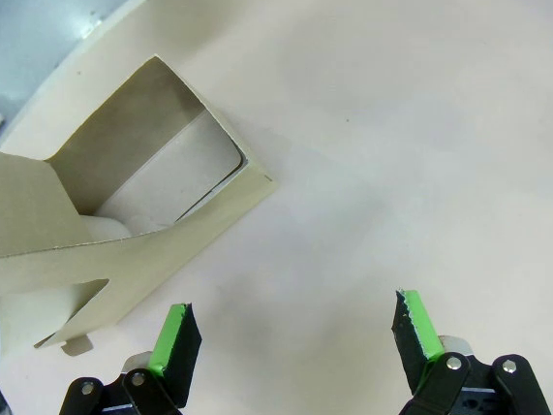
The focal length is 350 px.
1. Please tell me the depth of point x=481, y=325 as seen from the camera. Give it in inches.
8.2 inches
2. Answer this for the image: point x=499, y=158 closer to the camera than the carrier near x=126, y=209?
yep
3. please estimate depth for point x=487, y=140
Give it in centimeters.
22.1 centimeters
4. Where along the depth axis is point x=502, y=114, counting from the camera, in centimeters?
22.0 centimeters
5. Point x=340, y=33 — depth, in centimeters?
24.8 centimeters
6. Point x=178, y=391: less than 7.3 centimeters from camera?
nope
